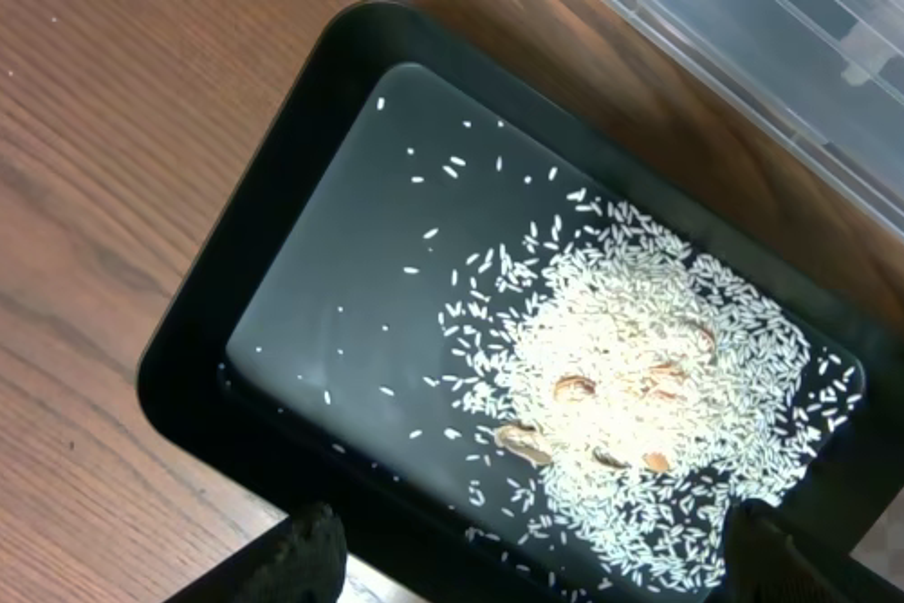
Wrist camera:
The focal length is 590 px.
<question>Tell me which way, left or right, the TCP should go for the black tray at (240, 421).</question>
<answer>left</answer>
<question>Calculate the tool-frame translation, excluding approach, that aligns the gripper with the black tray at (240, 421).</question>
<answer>left 12.7 centimeters; down 8.0 centimeters</answer>
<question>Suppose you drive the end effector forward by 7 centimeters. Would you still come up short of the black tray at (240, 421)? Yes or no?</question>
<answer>yes</answer>
